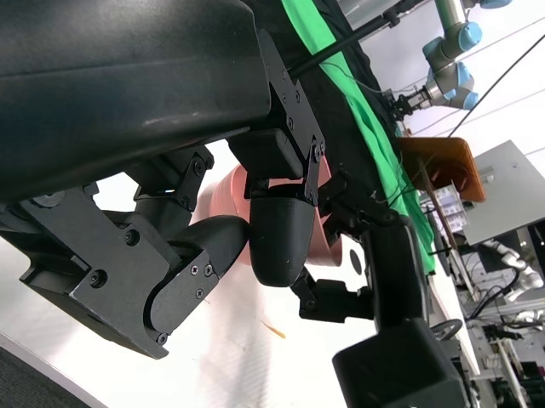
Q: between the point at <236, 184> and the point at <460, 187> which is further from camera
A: the point at <460, 187>
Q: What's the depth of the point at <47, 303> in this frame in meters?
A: 0.204 meters
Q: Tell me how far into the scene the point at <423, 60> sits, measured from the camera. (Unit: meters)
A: 1.839 meters
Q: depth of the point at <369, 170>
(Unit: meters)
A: 0.957 meters
